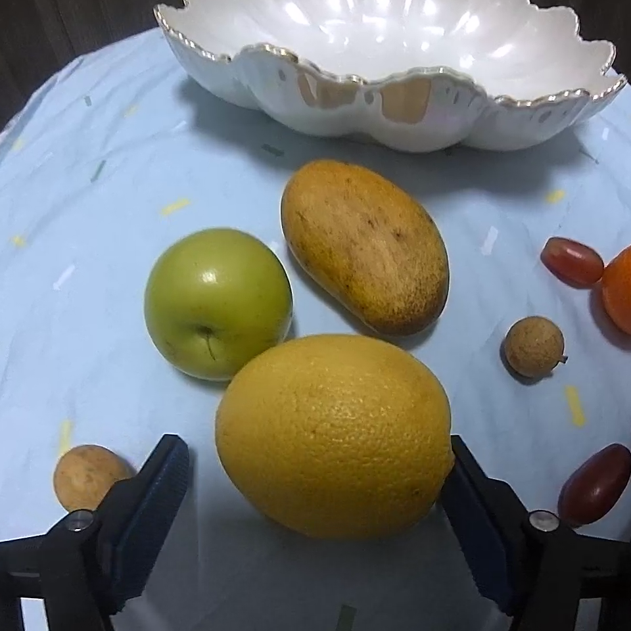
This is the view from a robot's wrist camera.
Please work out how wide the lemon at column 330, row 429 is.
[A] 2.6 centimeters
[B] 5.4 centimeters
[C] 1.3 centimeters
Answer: B
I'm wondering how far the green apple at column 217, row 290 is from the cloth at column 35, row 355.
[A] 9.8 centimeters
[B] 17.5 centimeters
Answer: A
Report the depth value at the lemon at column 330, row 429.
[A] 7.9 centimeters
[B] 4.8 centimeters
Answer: A
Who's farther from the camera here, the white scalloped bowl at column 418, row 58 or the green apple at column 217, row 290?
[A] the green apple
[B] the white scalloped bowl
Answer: B
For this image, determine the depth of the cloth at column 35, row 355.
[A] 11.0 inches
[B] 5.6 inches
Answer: B
